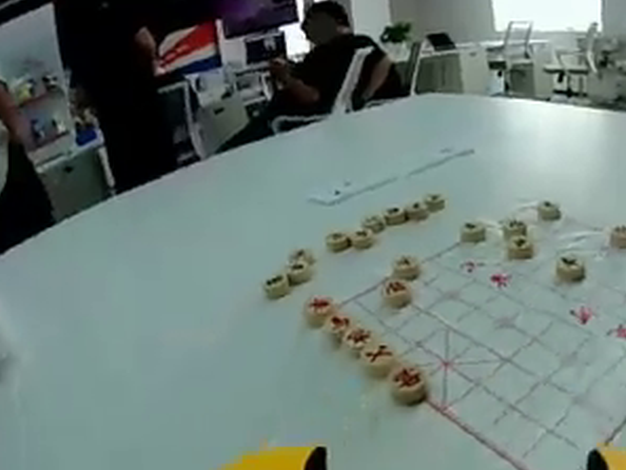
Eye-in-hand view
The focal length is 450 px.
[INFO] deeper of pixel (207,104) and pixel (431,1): Pixel (431,1).
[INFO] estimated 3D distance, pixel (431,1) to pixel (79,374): 645.2 cm.
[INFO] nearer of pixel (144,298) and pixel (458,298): Pixel (458,298).
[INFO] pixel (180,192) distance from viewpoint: 87.6 cm.
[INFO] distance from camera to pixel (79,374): 38.4 cm.
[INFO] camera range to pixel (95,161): 296.9 cm.
